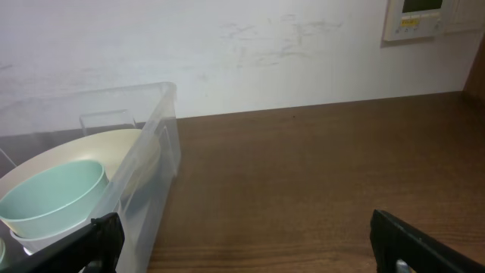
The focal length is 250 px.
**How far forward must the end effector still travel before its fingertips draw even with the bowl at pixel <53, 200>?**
10.8 cm ahead.

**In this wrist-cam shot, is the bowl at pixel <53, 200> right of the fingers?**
no

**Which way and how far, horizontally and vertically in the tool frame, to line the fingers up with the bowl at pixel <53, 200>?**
Move the gripper 17.5 cm left and 7.8 cm down.

